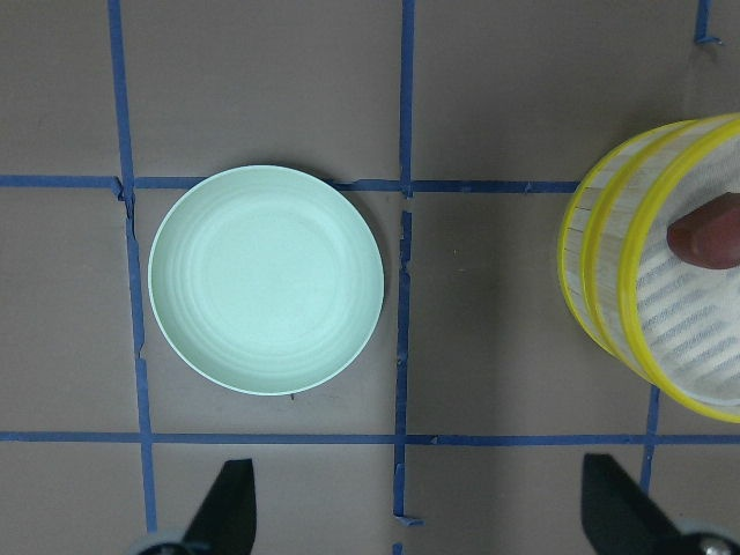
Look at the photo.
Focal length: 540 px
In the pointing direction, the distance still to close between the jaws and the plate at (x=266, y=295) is 0.33 m.
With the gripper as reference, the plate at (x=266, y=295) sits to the left.
